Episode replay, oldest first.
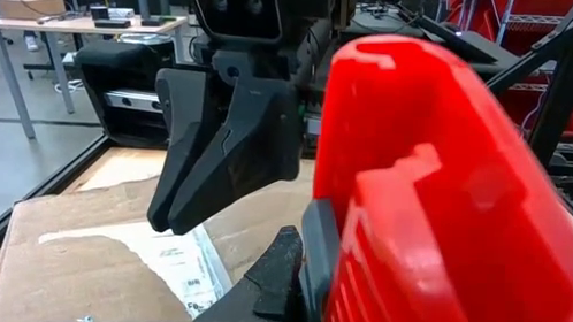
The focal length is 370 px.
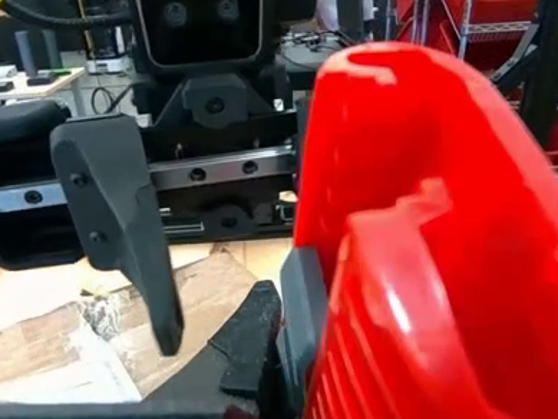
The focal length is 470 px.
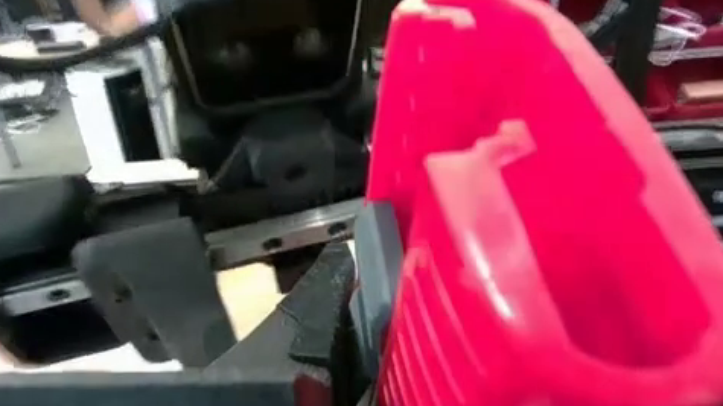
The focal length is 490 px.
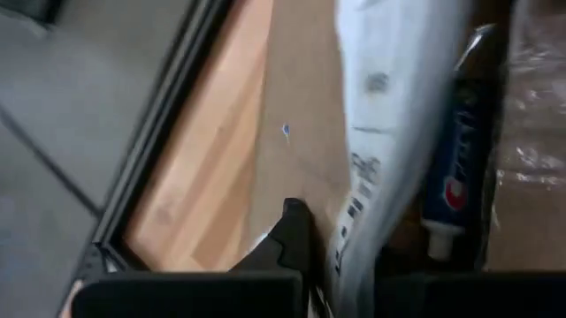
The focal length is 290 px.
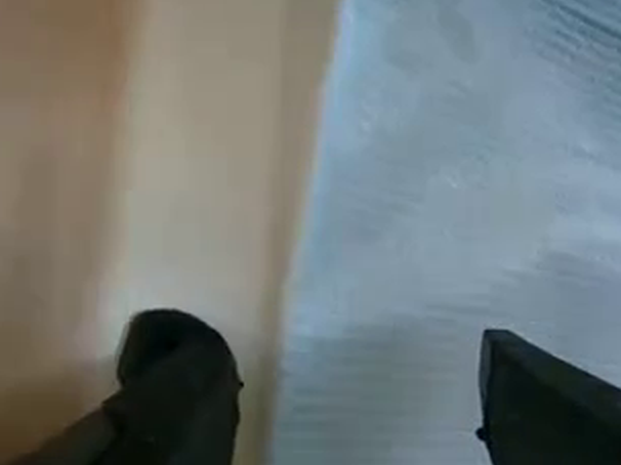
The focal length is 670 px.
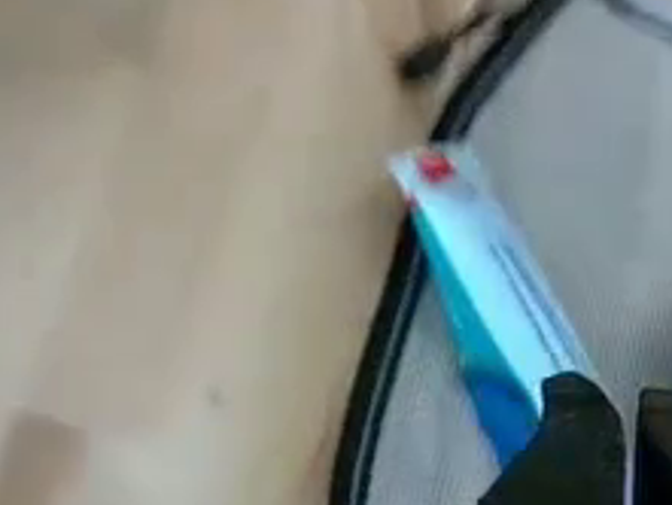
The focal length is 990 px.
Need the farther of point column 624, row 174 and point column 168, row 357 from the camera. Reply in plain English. Point column 624, row 174.
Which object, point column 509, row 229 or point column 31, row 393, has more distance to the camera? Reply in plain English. Point column 509, row 229 is further.
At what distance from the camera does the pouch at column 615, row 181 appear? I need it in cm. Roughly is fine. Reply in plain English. Somewhere near 37 centimeters.
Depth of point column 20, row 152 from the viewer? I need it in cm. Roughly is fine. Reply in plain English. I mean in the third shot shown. Around 279 centimeters.
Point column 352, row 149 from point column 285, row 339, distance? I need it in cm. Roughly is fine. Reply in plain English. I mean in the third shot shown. The distance is about 10 centimeters.
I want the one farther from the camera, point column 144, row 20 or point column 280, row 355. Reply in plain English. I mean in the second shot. Point column 144, row 20 sits farther back.
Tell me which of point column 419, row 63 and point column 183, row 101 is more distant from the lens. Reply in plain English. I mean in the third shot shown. I think point column 183, row 101.
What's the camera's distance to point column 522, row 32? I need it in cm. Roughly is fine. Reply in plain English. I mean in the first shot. Looks like 189 centimeters.
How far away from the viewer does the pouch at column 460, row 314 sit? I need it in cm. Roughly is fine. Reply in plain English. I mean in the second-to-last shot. About 13 centimeters.
